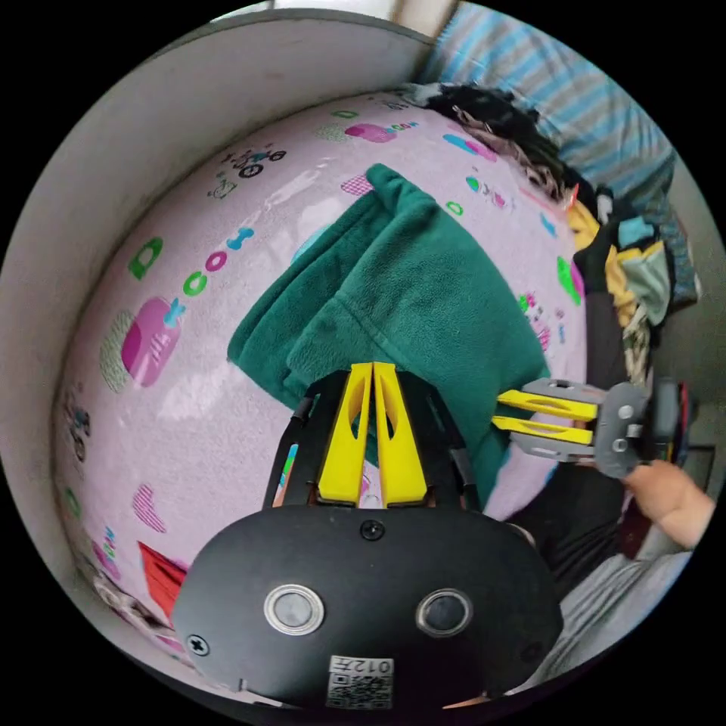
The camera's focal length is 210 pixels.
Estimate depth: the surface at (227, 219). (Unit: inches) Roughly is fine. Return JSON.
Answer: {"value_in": 11}
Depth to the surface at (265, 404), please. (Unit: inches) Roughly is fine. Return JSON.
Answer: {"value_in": 10}
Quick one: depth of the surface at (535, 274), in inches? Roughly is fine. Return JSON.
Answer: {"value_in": 15}
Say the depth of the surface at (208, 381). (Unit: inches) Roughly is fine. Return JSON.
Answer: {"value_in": 10}
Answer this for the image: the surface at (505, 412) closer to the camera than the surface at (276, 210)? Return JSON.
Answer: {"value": true}
